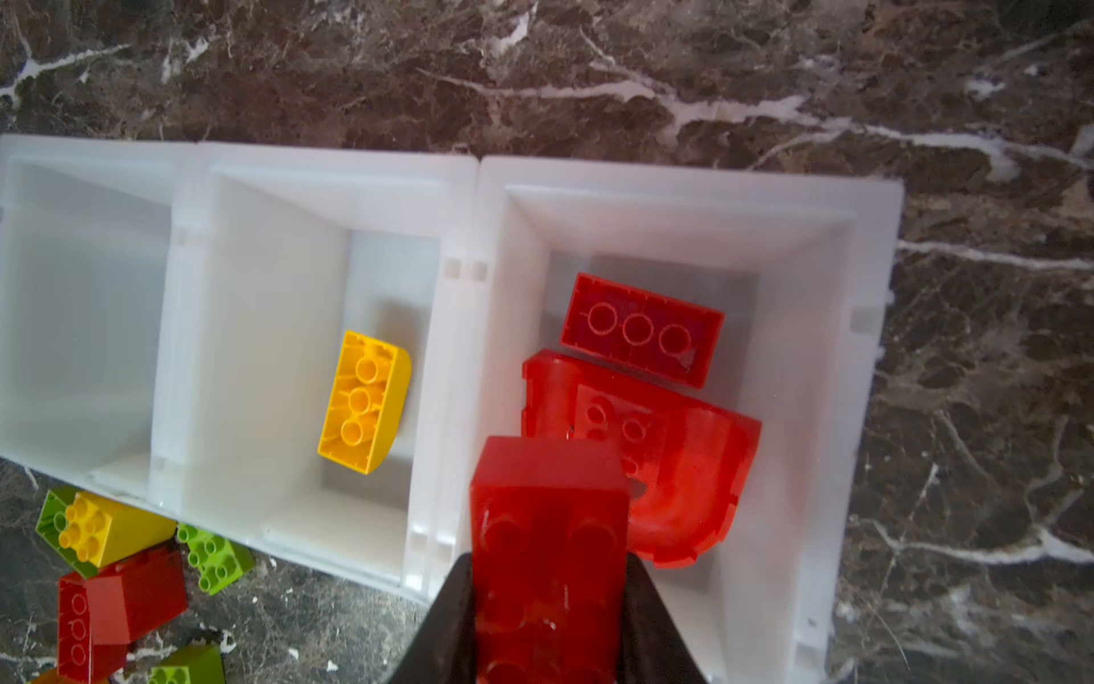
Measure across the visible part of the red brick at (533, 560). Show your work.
Physical size ~ 3.0 cm
Opposite edges: (473, 560), (627, 560)
Size in pixels = 627 - 473 = 154 px
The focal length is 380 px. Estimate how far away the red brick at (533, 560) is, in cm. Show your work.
Depth = focal length * physical size / size in pixels = 380 * 3.0 / 154 = 7.4 cm
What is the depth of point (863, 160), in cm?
16.8
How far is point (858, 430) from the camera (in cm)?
10.3
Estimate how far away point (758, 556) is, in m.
0.130
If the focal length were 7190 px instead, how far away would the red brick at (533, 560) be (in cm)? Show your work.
Depth = focal length * physical size / size in pixels = 7190 * 3.0 / 154 = 140.1 cm
